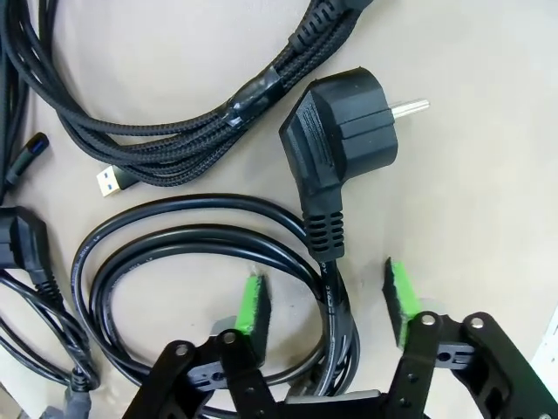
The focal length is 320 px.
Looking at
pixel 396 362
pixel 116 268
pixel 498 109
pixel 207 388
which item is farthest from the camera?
pixel 396 362

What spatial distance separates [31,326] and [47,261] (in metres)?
0.101

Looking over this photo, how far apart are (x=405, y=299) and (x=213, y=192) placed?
95mm

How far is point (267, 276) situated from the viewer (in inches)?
6.19

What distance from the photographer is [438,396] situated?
19.6 cm

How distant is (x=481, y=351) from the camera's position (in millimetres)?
82

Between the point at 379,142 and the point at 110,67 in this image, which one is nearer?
the point at 379,142

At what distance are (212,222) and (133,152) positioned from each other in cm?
4.9

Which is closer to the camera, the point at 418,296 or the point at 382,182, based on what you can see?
the point at 382,182

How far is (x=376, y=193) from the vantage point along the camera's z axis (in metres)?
0.138

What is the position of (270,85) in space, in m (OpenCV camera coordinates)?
(-0.003, -0.046, 0.107)

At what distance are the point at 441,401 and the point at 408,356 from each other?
0.596 ft

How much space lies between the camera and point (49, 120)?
130 millimetres

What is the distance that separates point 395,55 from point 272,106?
5.7 cm

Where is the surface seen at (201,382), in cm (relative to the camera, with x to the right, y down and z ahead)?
(-2.7, 5.8, 9.6)

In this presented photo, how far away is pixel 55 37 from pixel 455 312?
0.883ft

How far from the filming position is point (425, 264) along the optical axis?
0.151m

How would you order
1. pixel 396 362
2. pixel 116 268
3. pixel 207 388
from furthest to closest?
pixel 396 362, pixel 116 268, pixel 207 388

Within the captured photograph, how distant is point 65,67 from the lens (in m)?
0.119

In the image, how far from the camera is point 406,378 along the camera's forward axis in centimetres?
7.5

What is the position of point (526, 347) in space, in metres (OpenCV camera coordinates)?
(0.193, 0.105, 0.178)

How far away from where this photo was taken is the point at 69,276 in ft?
0.549

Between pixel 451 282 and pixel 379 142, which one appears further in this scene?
pixel 451 282
